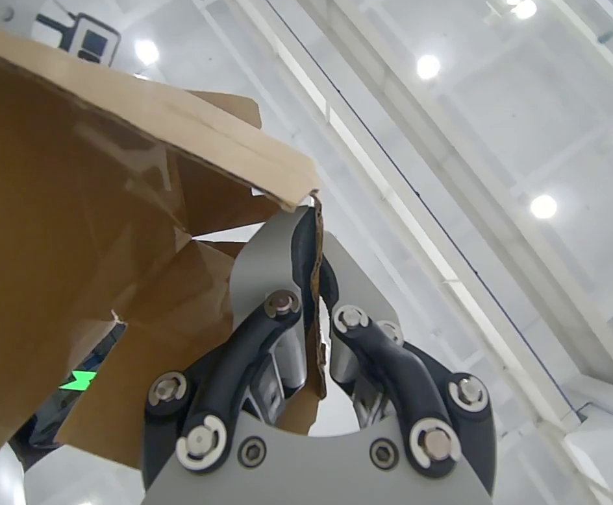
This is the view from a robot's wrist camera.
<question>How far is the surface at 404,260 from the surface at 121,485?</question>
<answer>27.2 ft</answer>
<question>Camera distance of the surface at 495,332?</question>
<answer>17.5 ft</answer>
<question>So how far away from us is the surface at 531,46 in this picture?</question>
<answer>19.9 ft</answer>
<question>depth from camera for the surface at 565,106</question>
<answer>19.5 ft</answer>
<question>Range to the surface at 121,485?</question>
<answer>23.0 ft</answer>
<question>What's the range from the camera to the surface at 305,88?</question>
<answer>21.4 ft</answer>
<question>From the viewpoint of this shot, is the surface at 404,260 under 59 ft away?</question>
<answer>Yes</answer>
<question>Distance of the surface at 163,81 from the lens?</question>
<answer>25.6 ft</answer>
